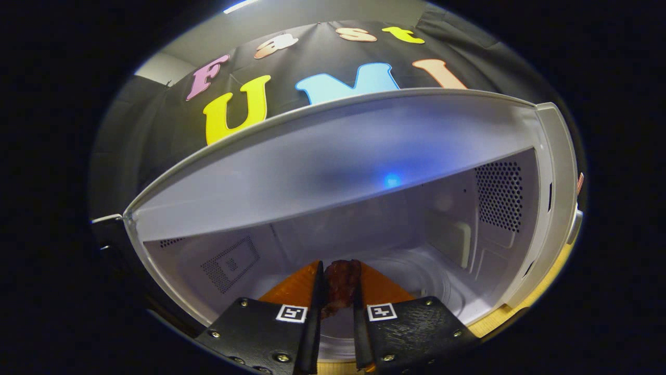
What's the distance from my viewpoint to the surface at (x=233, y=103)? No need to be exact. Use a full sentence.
The surface at (x=233, y=103) has a depth from the camera of 18 inches.
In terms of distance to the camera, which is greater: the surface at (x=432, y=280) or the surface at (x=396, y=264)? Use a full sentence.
Between the surface at (x=432, y=280) and the surface at (x=396, y=264), the one lying at greater depth is the surface at (x=396, y=264).
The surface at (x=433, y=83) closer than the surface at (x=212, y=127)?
Yep
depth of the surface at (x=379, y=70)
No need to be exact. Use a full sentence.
The surface at (x=379, y=70) lies at roughly 16 inches from the camera.
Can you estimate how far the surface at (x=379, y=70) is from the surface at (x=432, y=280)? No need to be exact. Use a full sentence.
The straight-line distance between the surface at (x=432, y=280) and the surface at (x=379, y=70) is 26 inches.
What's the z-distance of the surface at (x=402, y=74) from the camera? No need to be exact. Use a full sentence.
Looking through the camera, the surface at (x=402, y=74) is about 16 inches away.
